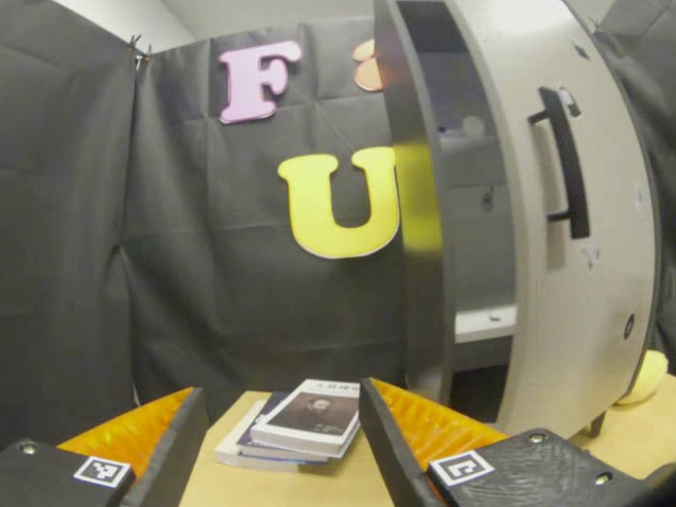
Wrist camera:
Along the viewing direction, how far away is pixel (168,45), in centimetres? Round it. Somewhere near 167 centimetres.
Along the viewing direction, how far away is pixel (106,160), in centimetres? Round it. Somewhere near 81 centimetres.
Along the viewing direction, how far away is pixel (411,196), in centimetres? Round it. Somewhere near 58 centimetres.
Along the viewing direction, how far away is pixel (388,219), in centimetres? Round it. Somewhere near 88 centimetres.
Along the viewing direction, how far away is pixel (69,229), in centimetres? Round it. Somewhere near 67 centimetres.
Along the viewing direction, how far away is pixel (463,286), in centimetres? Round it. Somewhere near 69 centimetres.
